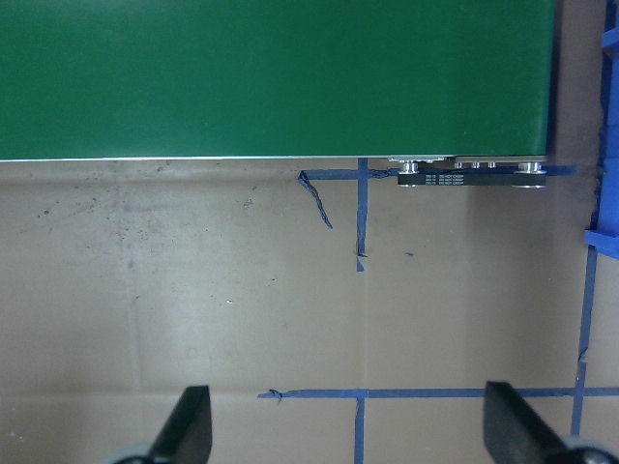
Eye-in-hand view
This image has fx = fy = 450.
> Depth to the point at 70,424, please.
50.7 cm.
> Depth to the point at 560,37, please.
43.1 cm.
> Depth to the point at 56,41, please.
37.5 cm.
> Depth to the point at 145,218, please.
46.8 cm.
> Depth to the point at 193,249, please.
47.2 cm.
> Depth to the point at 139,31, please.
37.2 cm.
